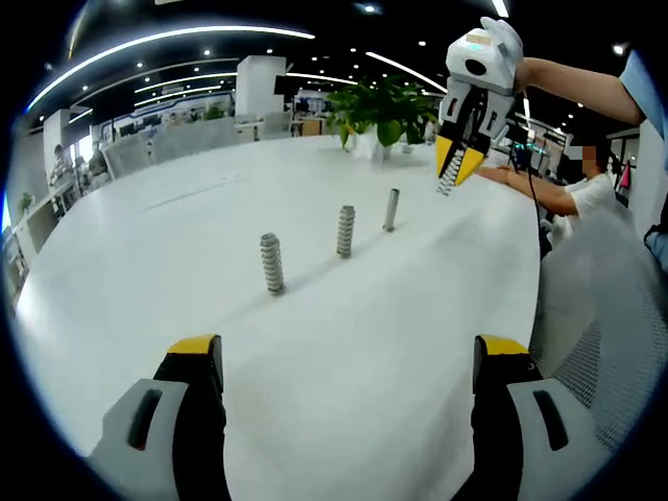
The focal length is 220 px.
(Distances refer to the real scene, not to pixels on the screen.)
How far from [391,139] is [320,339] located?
0.601m

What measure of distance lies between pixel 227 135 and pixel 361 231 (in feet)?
3.142

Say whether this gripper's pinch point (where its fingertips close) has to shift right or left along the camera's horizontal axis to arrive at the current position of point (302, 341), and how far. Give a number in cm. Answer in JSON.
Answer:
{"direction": "left", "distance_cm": 3.5}

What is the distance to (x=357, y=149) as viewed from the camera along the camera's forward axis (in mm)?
710

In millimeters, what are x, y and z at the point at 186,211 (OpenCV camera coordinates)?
(-284, -60, 326)

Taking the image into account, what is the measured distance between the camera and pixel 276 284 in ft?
0.610

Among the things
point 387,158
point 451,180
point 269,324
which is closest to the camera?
point 269,324

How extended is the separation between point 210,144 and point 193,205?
0.713 meters

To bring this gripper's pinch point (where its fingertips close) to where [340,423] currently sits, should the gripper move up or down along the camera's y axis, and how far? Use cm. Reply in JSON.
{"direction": "down", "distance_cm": 5.4}

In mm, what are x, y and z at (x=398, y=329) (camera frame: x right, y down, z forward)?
(47, 71, 172)

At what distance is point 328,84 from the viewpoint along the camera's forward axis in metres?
5.024

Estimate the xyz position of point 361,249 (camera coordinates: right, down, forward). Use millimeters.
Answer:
(23, 7, 266)

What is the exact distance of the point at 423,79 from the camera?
4370 millimetres

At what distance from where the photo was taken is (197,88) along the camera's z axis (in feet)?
11.835

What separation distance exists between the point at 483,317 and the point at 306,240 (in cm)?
22.3

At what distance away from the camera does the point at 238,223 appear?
0.974ft

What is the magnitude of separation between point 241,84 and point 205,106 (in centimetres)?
114.0

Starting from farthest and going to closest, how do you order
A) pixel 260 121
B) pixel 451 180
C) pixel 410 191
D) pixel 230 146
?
pixel 260 121, pixel 230 146, pixel 410 191, pixel 451 180

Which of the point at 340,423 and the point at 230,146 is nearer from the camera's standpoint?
the point at 340,423

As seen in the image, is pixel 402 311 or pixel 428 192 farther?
pixel 428 192

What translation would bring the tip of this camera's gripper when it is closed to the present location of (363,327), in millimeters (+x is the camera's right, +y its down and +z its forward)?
(14, 10, 58)

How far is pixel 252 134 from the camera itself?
2.661 meters

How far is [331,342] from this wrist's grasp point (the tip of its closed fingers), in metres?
0.048

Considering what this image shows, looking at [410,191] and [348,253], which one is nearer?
[348,253]

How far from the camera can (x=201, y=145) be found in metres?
0.803

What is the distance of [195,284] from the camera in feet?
0.627

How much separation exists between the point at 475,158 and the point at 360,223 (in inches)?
7.17
